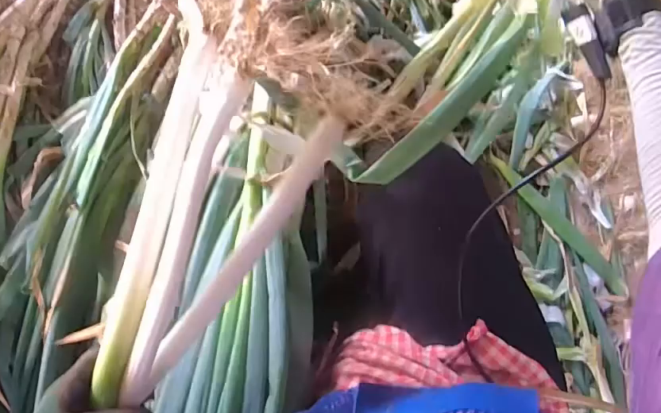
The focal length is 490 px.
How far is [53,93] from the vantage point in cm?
83.5

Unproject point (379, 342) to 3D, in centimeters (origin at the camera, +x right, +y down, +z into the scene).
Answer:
(5.7, 14.6, 51.9)

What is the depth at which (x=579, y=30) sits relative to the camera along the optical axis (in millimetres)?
386

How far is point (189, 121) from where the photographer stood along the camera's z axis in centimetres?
35.8

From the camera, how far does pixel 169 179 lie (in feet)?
1.17

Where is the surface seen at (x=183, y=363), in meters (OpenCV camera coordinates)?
(-0.146, 0.159, 0.460)

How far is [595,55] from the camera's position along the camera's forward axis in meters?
0.38

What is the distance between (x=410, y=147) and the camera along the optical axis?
48.1 centimetres

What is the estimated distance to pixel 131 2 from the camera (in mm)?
918

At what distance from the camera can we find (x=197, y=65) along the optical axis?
0.36 meters

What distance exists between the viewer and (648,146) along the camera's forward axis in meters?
0.33
